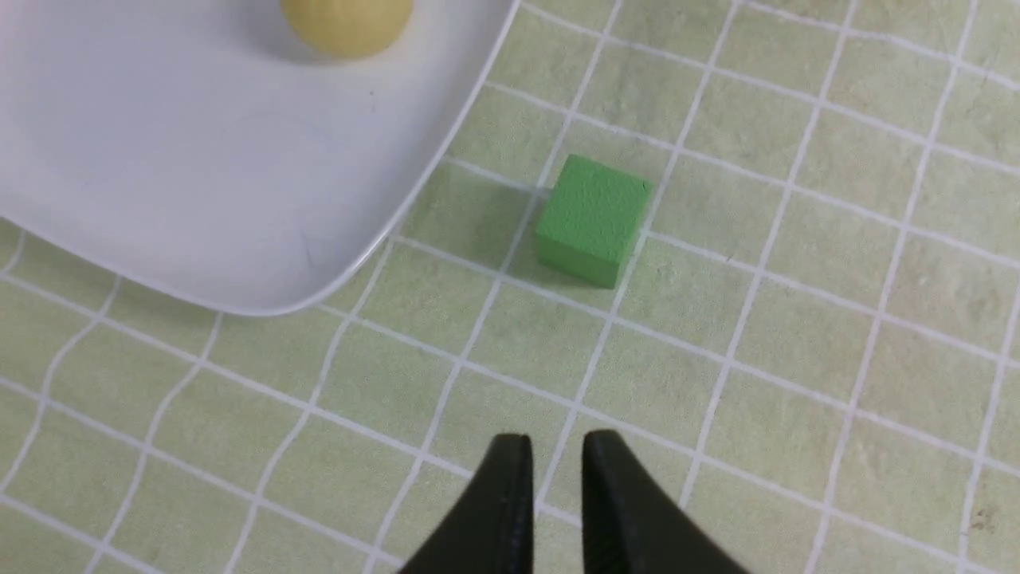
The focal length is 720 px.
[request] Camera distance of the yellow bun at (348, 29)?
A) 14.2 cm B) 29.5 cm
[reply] B
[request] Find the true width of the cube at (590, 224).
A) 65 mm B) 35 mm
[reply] B
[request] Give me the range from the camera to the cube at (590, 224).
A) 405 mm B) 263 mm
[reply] B
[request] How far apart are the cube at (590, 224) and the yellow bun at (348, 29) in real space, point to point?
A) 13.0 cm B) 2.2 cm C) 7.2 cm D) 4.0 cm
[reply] A
